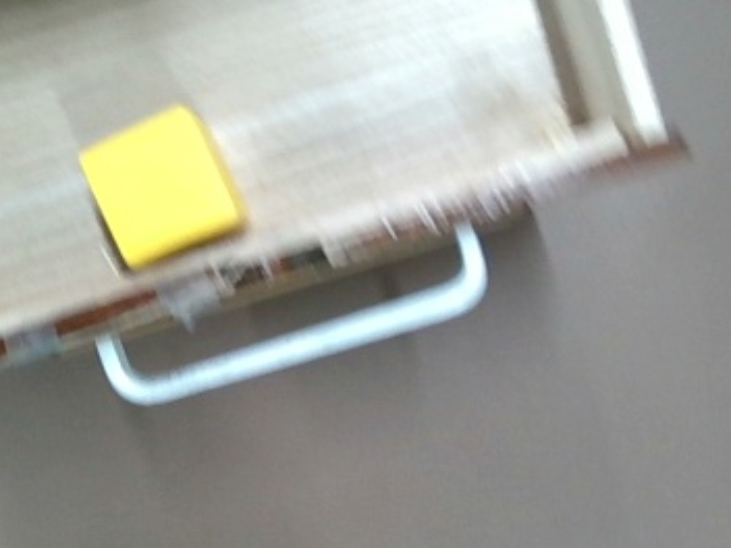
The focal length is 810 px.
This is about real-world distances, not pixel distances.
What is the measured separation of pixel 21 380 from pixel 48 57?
0.209 metres

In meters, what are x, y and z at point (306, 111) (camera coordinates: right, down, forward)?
(-0.027, -0.074, 0.369)

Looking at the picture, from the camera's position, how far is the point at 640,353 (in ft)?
1.579

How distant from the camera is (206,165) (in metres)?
0.320

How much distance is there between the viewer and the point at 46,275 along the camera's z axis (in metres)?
0.369

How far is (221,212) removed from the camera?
0.320m

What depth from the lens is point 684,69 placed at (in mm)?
486

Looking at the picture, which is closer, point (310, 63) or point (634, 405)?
point (310, 63)

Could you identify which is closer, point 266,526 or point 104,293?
point 104,293

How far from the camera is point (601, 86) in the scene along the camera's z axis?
0.343 m

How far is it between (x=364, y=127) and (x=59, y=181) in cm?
14.3

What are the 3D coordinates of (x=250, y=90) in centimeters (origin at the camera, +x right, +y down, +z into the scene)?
(-5.3, -8.4, 36.9)

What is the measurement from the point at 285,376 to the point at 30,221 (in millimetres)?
178

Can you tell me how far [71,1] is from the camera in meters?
0.368

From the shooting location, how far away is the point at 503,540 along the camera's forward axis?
0.478 m

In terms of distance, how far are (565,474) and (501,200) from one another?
0.786 ft

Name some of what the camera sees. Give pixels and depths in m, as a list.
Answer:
- drawer [358,21]: 0.369 m

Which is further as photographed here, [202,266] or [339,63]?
[339,63]
